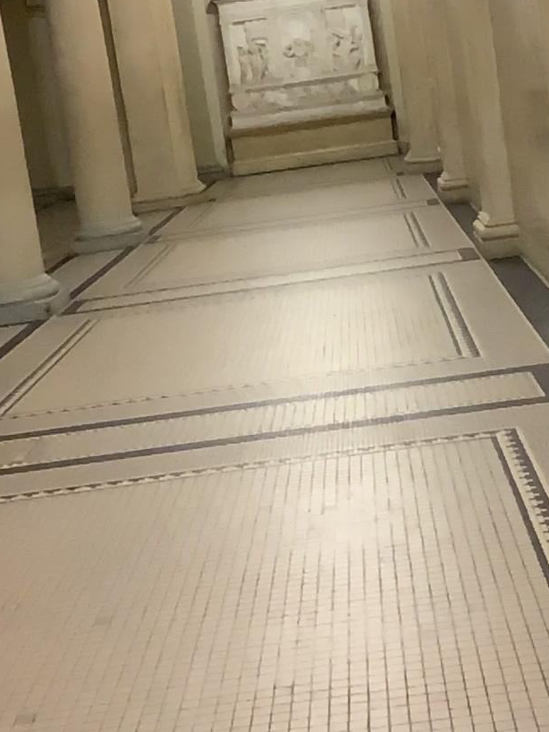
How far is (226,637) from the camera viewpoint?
3.82 metres

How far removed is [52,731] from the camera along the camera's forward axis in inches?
135

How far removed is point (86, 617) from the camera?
4.11 meters

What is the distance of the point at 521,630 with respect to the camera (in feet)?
11.7
